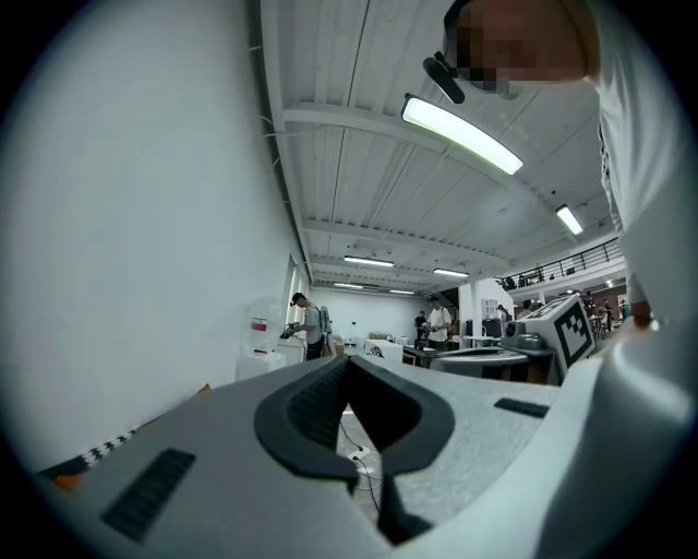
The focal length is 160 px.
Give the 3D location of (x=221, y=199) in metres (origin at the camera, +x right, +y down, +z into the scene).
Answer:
(-0.773, -0.478, 0.794)

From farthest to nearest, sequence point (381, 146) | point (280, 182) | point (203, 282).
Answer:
point (280, 182)
point (381, 146)
point (203, 282)

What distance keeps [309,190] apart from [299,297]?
163.9 centimetres

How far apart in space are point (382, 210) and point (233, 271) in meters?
2.082

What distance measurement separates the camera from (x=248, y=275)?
1.327 m

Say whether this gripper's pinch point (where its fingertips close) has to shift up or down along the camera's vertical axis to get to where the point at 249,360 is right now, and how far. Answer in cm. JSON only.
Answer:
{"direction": "down", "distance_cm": 59.4}

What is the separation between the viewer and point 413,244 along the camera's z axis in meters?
3.010

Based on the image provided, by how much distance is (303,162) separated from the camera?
4.997 feet

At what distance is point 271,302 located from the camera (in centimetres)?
130.2

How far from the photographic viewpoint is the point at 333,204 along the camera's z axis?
2.277 meters

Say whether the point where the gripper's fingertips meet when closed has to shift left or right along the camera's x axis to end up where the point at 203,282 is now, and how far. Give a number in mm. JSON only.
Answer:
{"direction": "left", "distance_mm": 839}

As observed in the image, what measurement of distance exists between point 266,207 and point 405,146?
4.875ft

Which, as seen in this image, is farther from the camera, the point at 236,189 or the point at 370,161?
the point at 370,161

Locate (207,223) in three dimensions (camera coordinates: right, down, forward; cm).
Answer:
(-78.6, -30.4, 72.2)

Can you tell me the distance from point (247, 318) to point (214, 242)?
693 mm

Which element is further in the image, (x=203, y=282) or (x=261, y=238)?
(x=261, y=238)

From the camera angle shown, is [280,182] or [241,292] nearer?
[241,292]

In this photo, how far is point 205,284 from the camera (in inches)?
30.63

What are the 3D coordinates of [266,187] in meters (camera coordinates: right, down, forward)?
(-0.803, -0.881, 1.381)

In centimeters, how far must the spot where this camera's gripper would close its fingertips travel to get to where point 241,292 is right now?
144.7

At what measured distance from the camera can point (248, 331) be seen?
3.978 feet

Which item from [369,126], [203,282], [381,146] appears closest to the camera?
[203,282]

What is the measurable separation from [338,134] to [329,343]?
106.92 inches

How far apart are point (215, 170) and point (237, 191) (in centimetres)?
27.2

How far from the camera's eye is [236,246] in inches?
42.13

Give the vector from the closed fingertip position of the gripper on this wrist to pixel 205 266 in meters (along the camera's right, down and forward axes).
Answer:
(-0.830, -0.116, 0.654)

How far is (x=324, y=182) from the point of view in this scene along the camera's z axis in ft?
6.067
